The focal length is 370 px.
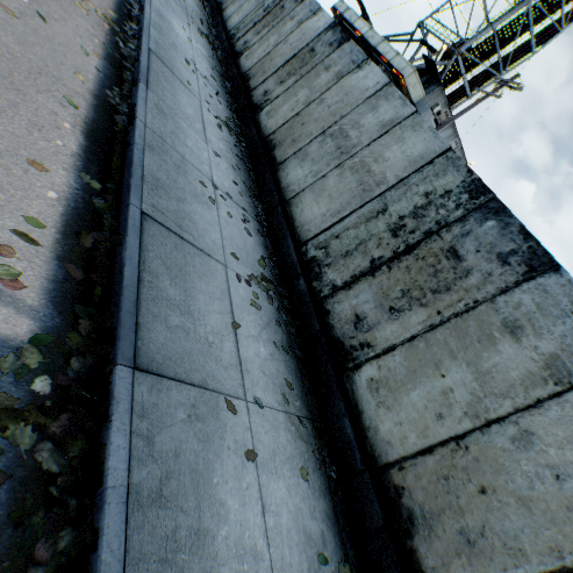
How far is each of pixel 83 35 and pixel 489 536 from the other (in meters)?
8.01

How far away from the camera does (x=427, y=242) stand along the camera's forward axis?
5136 millimetres

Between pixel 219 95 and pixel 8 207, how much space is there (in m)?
7.74

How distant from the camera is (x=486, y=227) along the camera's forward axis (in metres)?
4.73

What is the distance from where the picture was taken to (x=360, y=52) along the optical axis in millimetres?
7981

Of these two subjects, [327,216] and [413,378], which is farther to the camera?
[327,216]

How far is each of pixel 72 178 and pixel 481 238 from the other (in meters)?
4.78

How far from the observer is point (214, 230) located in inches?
208

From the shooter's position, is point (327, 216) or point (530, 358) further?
point (327, 216)

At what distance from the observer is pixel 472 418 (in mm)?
3975

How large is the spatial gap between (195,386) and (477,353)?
3.10 metres

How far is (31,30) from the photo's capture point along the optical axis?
4.43 meters

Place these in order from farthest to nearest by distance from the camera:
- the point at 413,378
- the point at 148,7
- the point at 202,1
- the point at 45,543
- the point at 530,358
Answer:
the point at 202,1 → the point at 148,7 → the point at 413,378 → the point at 530,358 → the point at 45,543

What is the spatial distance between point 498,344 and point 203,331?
3.24 meters

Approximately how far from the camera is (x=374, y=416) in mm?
4595

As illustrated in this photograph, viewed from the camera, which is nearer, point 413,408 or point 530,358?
point 530,358

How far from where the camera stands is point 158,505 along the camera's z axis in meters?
2.54

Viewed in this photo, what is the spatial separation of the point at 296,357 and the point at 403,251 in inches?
85.1

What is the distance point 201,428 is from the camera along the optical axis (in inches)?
126

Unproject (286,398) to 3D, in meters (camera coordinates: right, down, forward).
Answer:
(0.02, 1.32, 4.51)

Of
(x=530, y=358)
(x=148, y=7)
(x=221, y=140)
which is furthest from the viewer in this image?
(x=148, y=7)

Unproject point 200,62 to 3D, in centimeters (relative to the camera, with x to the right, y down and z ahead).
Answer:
(-227, -600, 976)

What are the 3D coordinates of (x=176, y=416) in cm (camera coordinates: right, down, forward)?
(-86, 101, 303)
